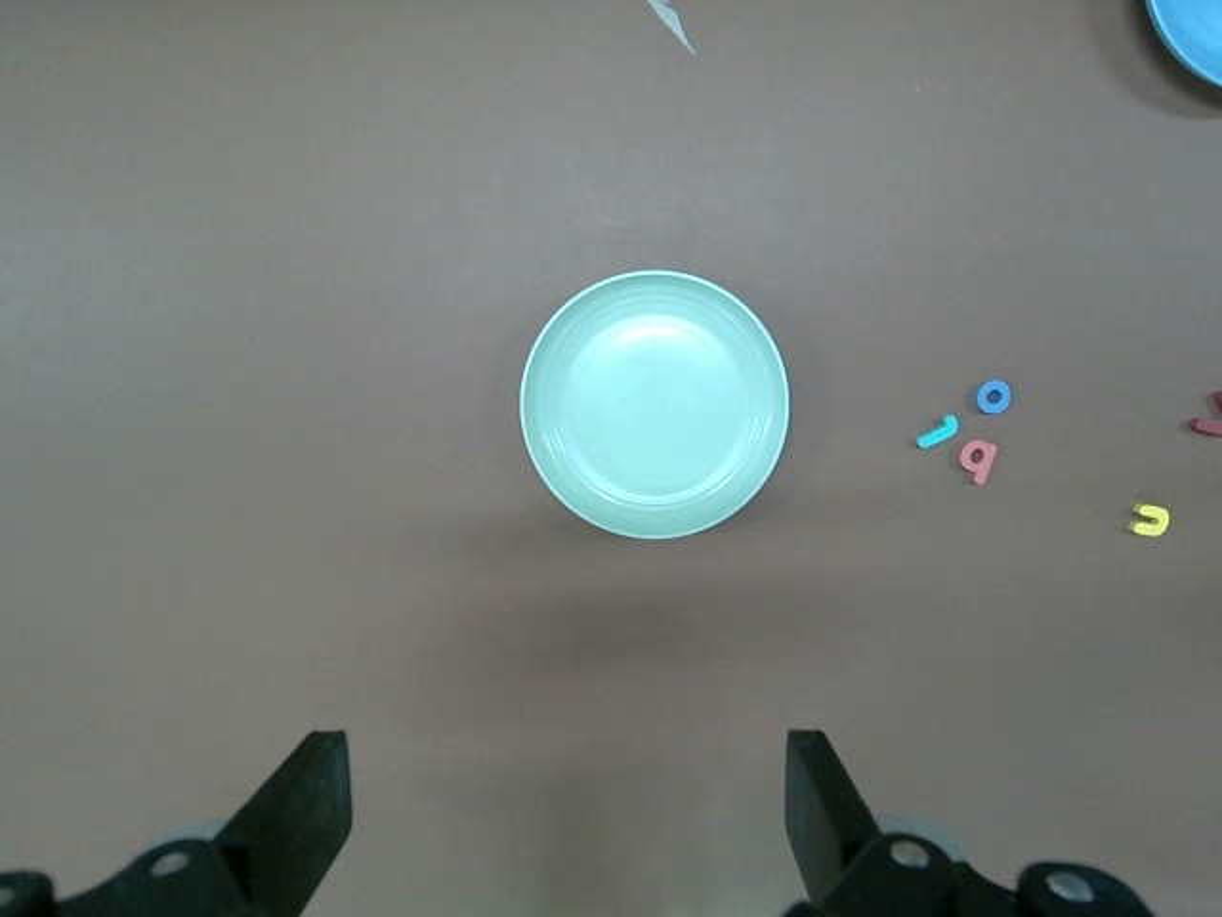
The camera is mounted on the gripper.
The width of the green plate at (655, 390) is 196 millimeters.
In camera coordinates, the green plate at (655, 390) has a depth of 562 millimeters.
